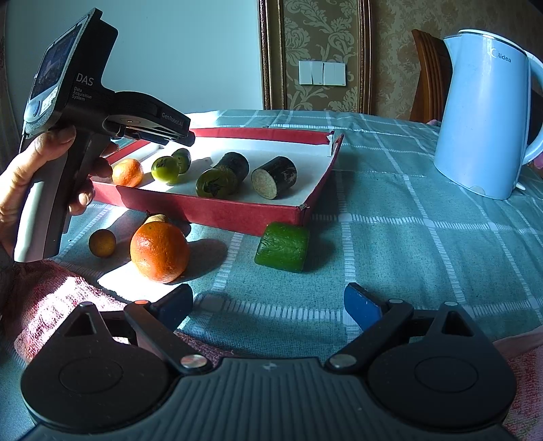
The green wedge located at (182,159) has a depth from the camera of 29.1 cm.
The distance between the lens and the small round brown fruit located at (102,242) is 18.7 cm.
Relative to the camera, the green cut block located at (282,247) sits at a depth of 16.4 cm.
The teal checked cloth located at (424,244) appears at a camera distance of 18.9 cm.
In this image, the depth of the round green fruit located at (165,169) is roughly 27.5 cm.
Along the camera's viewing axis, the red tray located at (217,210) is 20.1 cm out.
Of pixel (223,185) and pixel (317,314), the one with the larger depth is pixel (223,185).
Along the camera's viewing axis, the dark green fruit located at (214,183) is 23.2 cm out.
